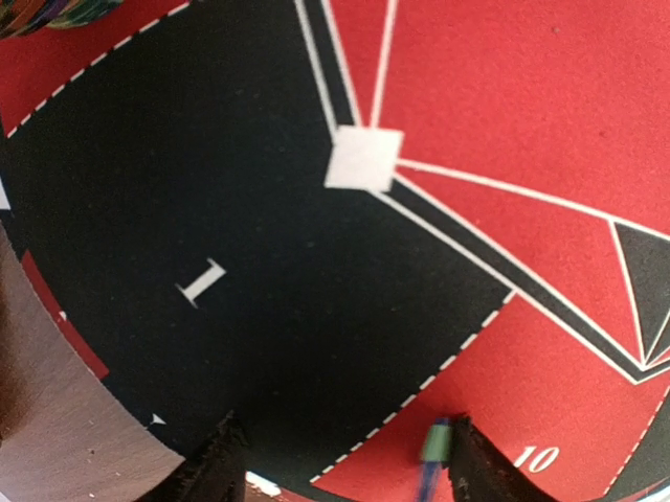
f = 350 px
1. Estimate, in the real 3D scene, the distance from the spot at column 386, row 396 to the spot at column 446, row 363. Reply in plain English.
Roughly 1.8 cm in a straight line.
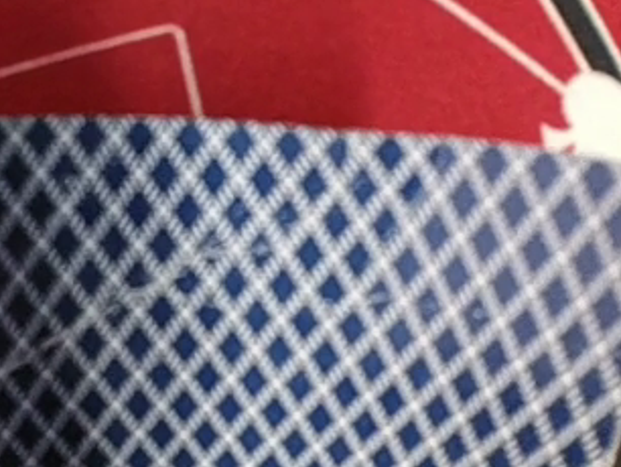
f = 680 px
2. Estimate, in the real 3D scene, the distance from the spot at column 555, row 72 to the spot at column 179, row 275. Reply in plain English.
Roughly 5.5 cm in a straight line.
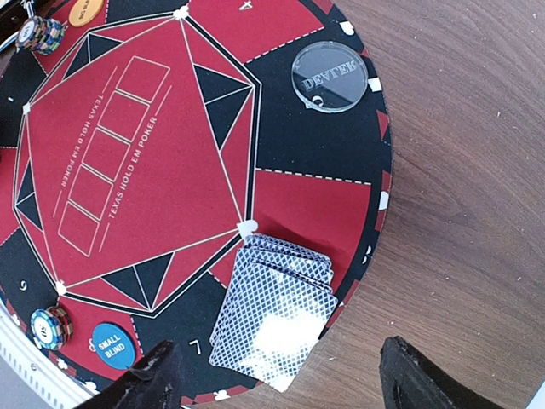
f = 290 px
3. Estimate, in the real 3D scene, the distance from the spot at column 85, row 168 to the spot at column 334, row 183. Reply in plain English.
Roughly 21.8 cm in a straight line.
